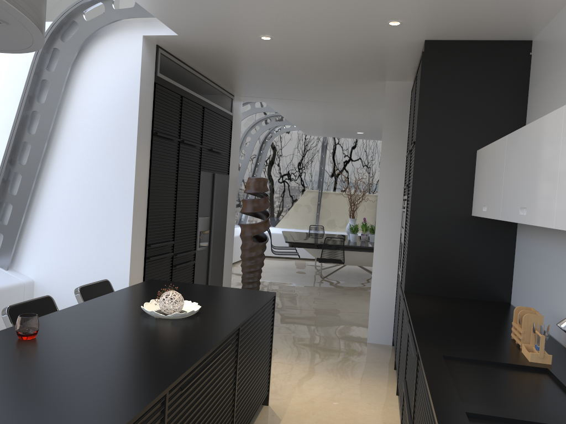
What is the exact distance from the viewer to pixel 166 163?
493 cm

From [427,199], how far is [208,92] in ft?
12.4

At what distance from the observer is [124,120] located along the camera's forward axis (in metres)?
4.36

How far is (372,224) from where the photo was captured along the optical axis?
1252 cm

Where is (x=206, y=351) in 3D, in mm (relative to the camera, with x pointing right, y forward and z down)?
(-344, 2218, 632)

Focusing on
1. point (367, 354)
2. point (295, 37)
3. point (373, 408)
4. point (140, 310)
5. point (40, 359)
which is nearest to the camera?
point (40, 359)

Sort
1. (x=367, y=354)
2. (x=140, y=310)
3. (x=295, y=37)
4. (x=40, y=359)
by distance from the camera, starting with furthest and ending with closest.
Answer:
1. (x=367, y=354)
2. (x=295, y=37)
3. (x=140, y=310)
4. (x=40, y=359)

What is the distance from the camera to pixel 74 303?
4511 millimetres

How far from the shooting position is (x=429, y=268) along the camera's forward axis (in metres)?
3.95

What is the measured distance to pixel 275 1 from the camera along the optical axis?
3.35 m

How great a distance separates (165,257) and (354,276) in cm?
571

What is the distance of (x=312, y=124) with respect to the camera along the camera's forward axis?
29.4ft

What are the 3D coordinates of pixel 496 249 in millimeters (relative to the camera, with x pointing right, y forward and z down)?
(1675, 3853, 293)

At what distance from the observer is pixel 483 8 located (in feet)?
10.6

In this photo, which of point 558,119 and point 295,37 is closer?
point 558,119

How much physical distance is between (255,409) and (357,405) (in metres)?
0.93

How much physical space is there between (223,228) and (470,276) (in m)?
3.62

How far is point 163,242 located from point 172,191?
547 mm

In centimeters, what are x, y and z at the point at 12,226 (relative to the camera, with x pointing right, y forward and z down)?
(-250, 453, 14)

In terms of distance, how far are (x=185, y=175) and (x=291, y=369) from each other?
2345 millimetres

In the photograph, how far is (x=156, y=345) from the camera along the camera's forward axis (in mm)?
2249

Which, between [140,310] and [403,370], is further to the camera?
[403,370]

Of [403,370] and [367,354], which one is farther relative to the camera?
[367,354]
